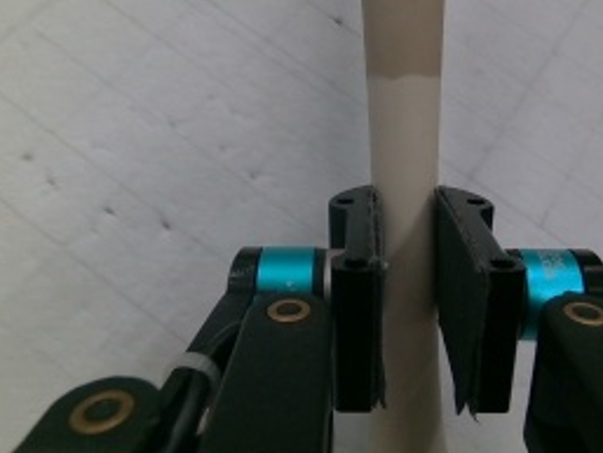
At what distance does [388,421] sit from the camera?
0.302ft

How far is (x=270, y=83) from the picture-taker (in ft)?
0.482

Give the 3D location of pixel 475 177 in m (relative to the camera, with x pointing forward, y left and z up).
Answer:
(0.141, -0.050, 0.014)

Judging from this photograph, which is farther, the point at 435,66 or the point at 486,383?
the point at 435,66

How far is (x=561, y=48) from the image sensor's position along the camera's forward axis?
157mm

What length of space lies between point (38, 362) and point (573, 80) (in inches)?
6.60

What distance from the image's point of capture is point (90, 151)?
0.138 meters

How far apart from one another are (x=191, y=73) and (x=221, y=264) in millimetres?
56

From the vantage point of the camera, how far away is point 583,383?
55mm

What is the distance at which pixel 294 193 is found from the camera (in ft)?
0.449

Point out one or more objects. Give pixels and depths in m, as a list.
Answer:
- slim beige wooden-handled utensil (404, 146): 0.099 m

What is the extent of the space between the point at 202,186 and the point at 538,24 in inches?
4.76

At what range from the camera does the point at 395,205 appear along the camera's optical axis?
0.098 metres

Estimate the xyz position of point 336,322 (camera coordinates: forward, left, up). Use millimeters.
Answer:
(77, -5, -14)

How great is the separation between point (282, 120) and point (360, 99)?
0.024 metres

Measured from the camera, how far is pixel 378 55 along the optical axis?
0.100 m

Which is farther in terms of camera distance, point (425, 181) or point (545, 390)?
point (425, 181)

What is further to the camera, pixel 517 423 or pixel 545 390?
pixel 517 423
